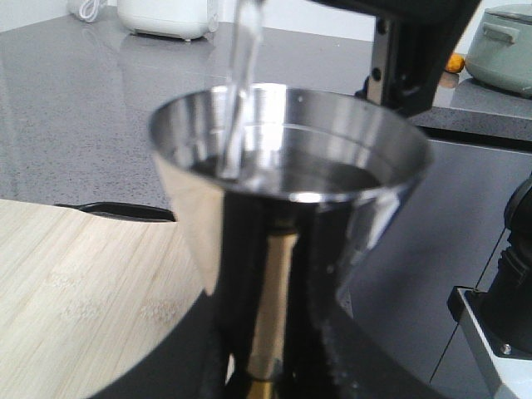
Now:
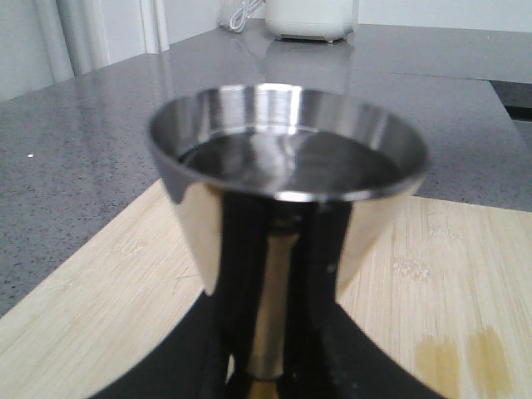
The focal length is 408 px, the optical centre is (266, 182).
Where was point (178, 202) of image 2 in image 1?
moved
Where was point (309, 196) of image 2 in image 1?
moved
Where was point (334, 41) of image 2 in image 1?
[192, 40]
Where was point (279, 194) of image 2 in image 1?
moved
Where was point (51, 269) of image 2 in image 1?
out of view
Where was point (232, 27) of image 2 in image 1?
[82, 15]
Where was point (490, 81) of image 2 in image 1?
hidden
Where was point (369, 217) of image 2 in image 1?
moved
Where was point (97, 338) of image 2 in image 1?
out of view
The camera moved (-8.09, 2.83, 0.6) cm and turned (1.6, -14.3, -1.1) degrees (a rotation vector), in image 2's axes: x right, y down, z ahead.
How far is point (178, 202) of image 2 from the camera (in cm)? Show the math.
Match in image 1: it moved, so can't triangulate
Estimated depth ≈ 7.2 cm
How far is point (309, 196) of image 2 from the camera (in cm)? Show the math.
Match in image 1: it moved, so can't triangulate
Estimated depth ≈ 5.8 cm
